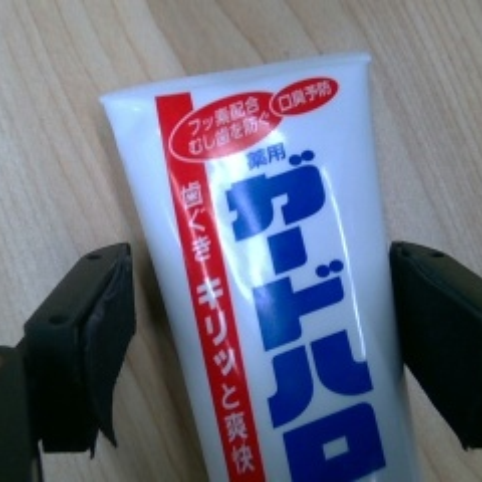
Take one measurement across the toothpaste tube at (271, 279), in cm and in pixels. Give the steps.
Physical span ≈ 4.2 cm
Edges: (164, 292), (387, 265)
Apparent span = √((387 − 164)² + (292 − 265)²) = 225 px
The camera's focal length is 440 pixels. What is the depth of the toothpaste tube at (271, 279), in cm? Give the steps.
Distance from the camera = focal length × physical span / apparent span = 440 × 4.2 / 225 = 8.2 cm
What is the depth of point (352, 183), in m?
0.091
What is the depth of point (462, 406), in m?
0.070
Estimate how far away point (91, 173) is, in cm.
10.6
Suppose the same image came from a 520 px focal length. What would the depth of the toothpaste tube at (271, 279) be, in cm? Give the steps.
Distance from the camera = focal length × physical span / apparent span = 520 × 4.2 / 225 = 9.7 cm
